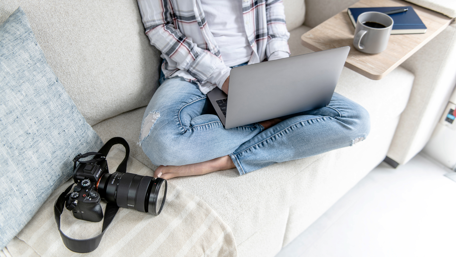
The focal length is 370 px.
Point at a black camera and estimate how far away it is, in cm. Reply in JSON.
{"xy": [111, 188], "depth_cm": 75.5}
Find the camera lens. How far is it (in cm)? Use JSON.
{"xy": [133, 191], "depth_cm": 74.8}
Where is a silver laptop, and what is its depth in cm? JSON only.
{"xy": [279, 87], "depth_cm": 78.1}
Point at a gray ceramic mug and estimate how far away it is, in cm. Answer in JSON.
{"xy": [371, 33], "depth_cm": 86.9}
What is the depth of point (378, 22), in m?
0.914
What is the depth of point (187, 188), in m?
0.826
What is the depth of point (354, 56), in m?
0.900
